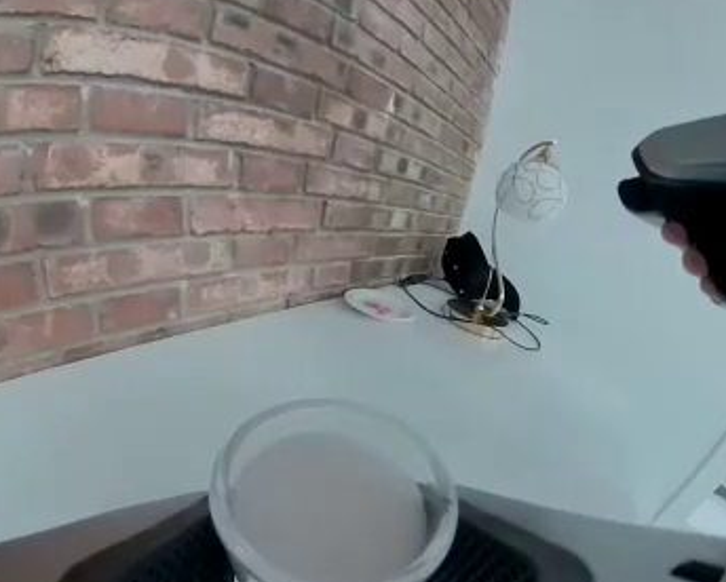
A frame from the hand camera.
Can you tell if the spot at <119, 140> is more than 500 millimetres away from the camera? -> Nope.
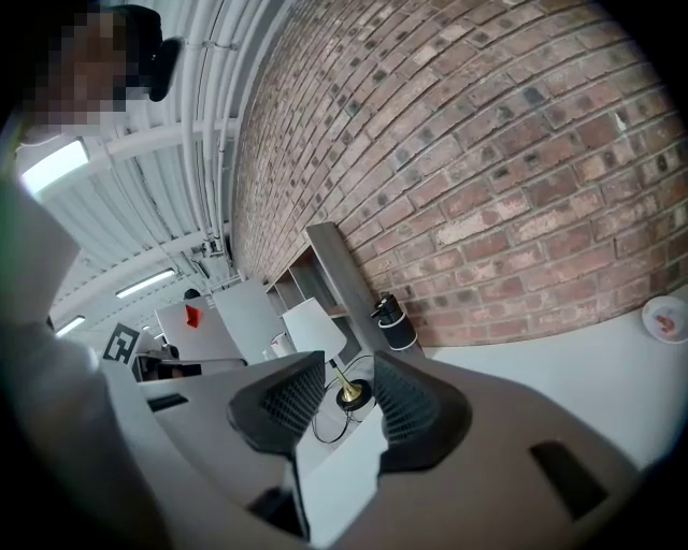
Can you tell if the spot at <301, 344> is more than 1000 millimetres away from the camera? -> Nope.
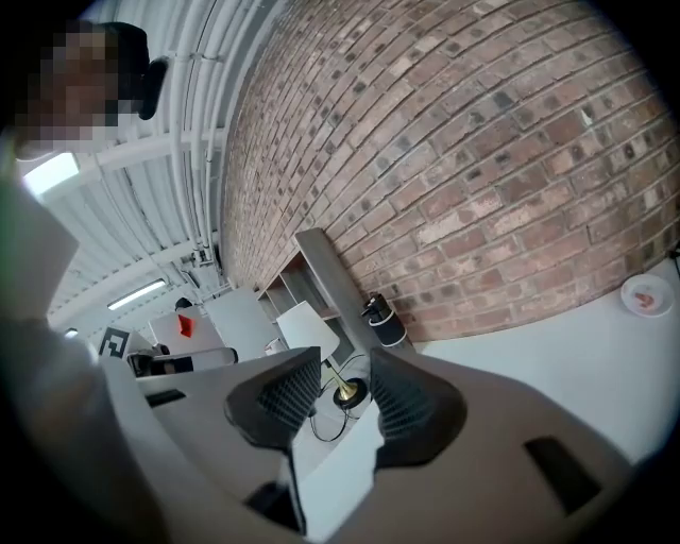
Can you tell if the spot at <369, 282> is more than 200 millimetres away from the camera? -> Yep.
